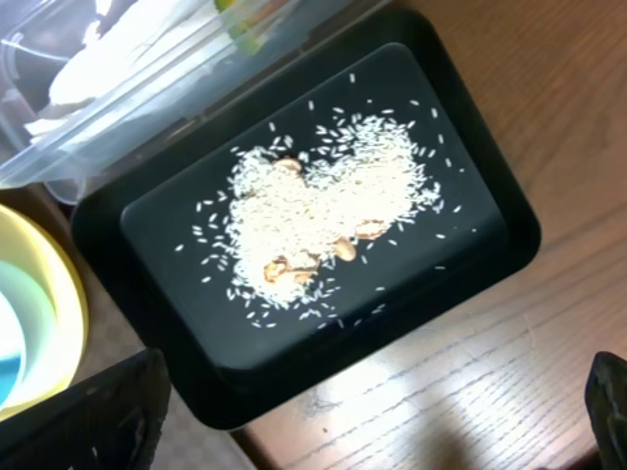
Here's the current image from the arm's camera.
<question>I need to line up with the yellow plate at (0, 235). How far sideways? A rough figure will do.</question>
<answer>left 275 mm</answer>
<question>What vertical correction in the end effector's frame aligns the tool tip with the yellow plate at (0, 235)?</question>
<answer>down 59 mm</answer>
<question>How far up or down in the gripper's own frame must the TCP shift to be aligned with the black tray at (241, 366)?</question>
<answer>down 160 mm</answer>
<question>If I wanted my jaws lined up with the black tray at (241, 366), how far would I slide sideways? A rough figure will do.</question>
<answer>left 104 mm</answer>
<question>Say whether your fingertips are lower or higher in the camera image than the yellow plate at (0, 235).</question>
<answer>lower</answer>
